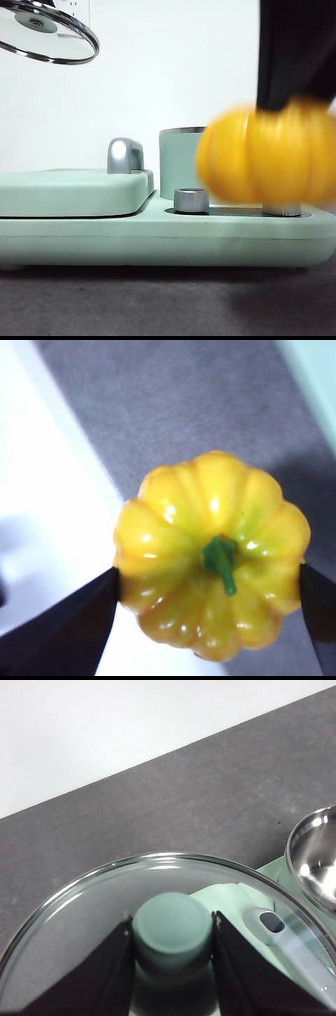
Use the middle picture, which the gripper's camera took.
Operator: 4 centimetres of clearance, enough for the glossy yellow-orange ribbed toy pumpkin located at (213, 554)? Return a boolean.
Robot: False
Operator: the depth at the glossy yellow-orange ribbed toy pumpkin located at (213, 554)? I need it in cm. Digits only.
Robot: 11.1
